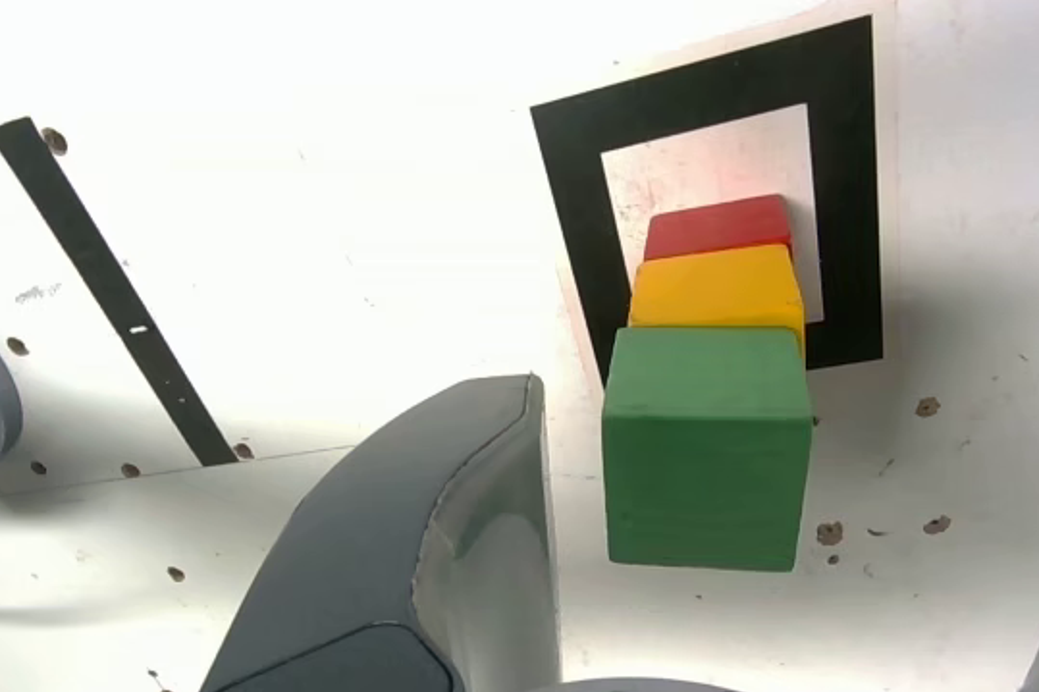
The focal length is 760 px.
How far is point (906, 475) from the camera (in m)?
0.283
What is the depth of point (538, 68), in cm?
22.3
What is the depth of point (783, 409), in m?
0.140
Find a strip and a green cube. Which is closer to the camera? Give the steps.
Strip: at (20, 141), depth ~ 26.5 cm
Green cube: at (708, 426), depth ~ 14.3 cm
Depths: 14.3 < 26.5
Closer to the camera: green cube
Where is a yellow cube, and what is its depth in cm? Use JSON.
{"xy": [739, 288], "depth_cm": 18.3}
